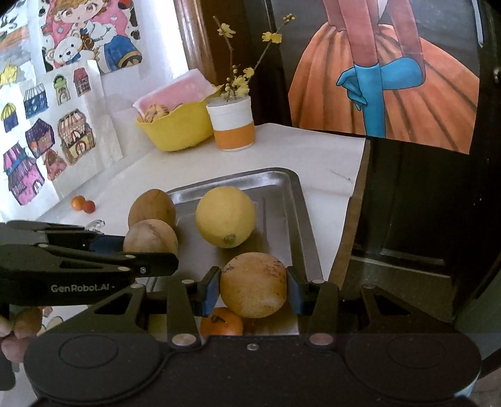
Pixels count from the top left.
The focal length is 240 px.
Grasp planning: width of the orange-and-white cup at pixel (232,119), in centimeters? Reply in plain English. The breadth of the orange-and-white cup at pixel (232,119) is about 7.6 centimeters.
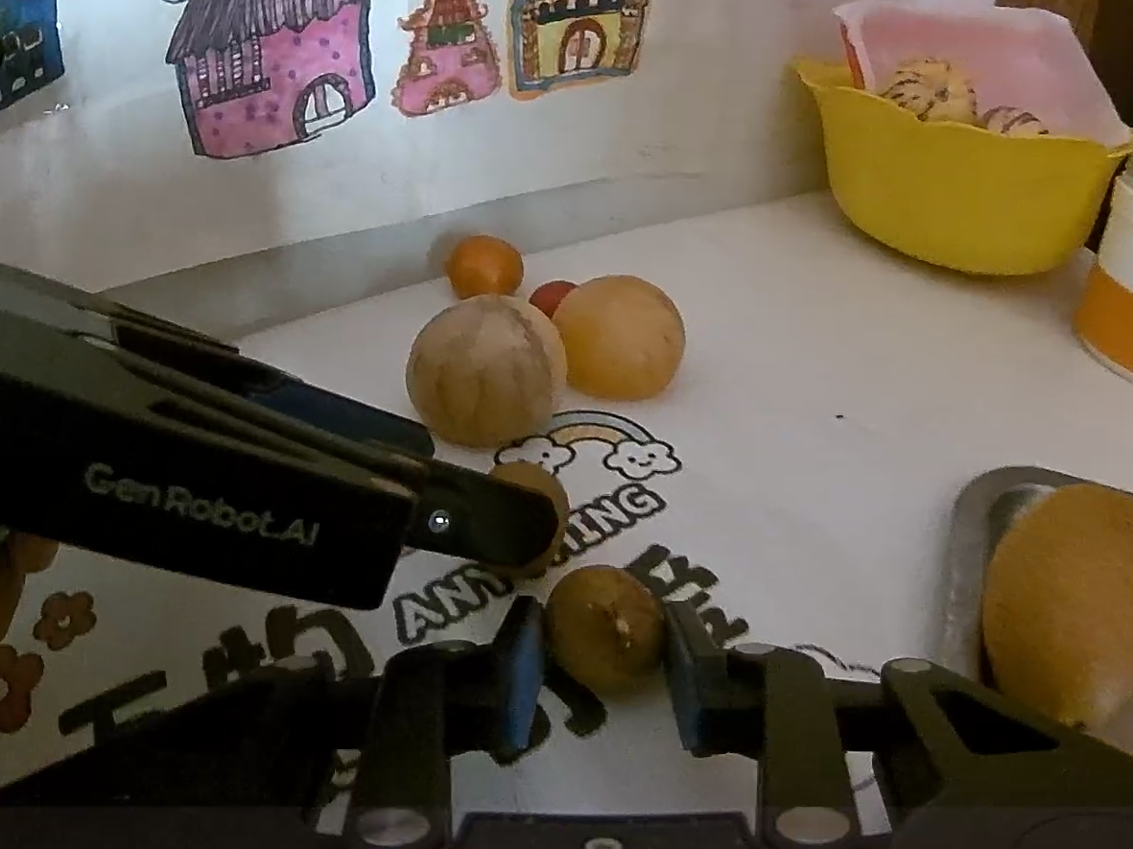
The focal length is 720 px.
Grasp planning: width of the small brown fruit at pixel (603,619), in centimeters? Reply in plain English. The breadth of the small brown fruit at pixel (603,619) is about 2.5 centimeters.
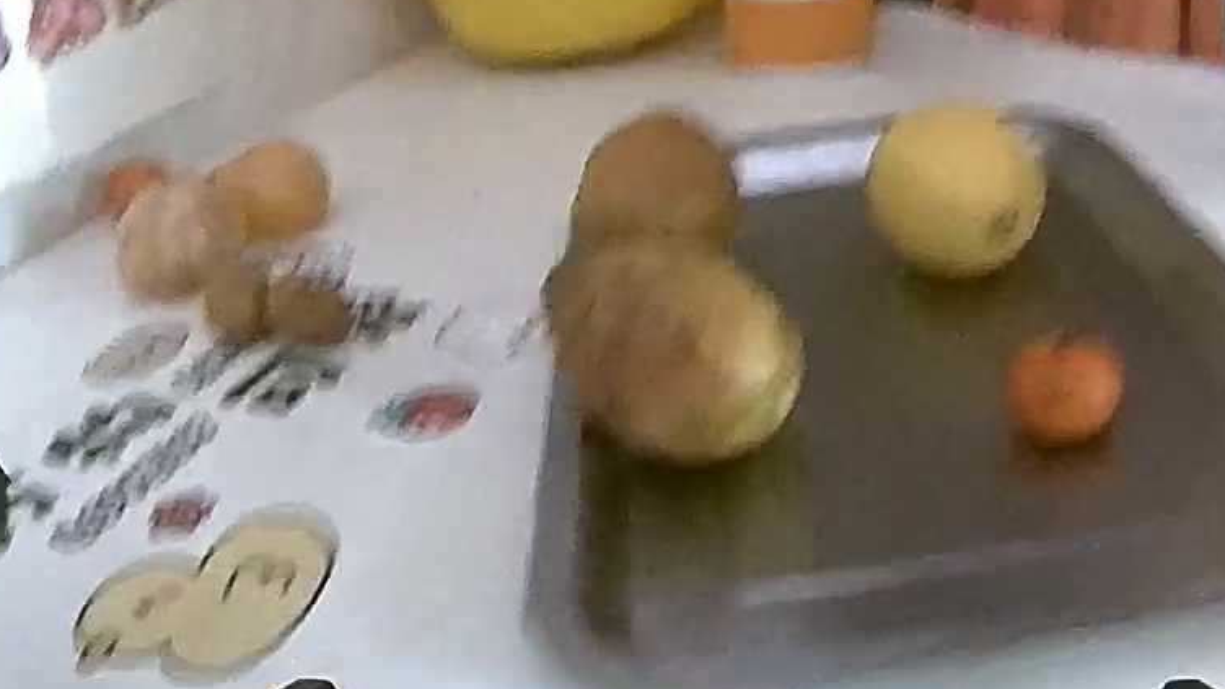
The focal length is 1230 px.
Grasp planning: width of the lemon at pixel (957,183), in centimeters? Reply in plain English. The breadth of the lemon at pixel (957,183) is about 5.8 centimeters.
